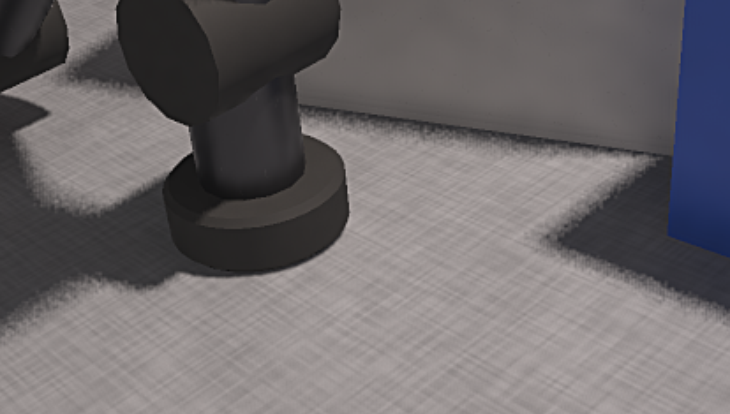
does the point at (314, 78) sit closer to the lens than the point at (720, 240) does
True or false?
false
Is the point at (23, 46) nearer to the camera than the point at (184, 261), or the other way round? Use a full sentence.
Between the point at (184, 261) and the point at (23, 46), the one more in the foreground is the point at (184, 261).
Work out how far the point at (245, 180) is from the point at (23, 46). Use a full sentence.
The point at (245, 180) and the point at (23, 46) sit about 0.22 m from each other.
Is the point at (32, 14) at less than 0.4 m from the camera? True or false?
false
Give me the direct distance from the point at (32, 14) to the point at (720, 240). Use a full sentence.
The point at (720, 240) lies at a distance from the point at (32, 14) of about 0.41 m.
